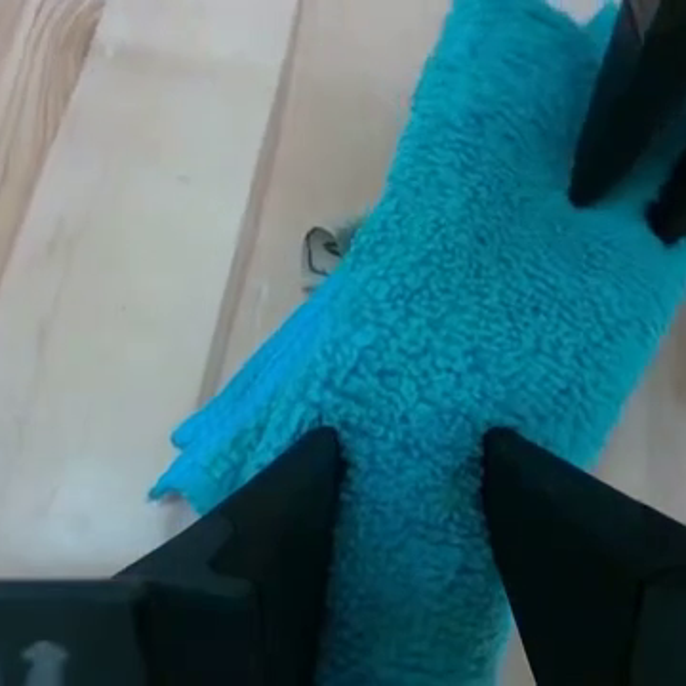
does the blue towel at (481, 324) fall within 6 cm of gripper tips yes
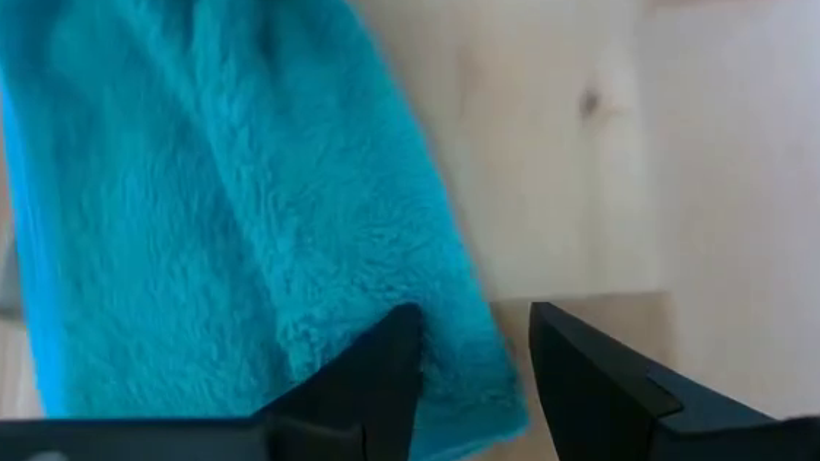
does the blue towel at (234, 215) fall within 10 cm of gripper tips yes
